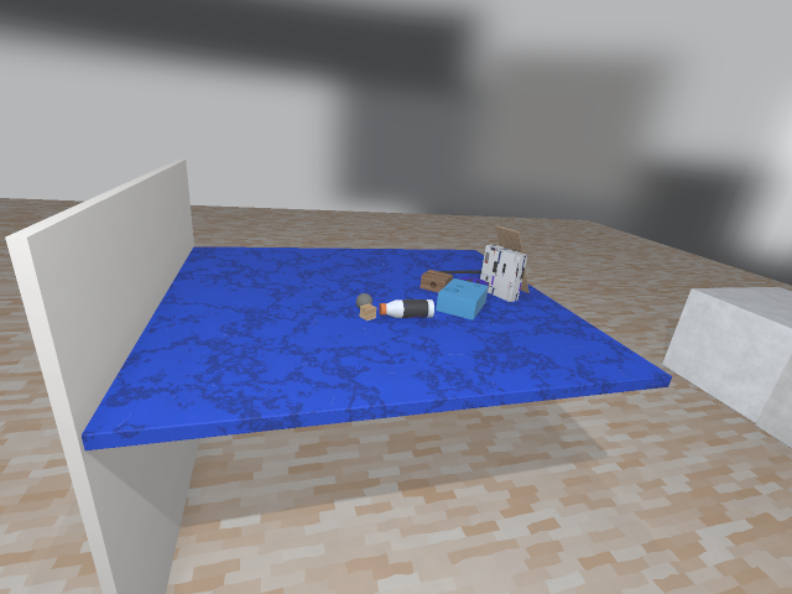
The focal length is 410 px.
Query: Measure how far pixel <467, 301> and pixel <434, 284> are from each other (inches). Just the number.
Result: 8.7
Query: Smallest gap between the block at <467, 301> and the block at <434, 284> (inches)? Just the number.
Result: 0.8
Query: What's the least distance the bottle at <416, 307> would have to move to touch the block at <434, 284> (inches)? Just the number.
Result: 6.2
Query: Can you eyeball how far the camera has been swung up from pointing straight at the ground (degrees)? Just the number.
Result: 68
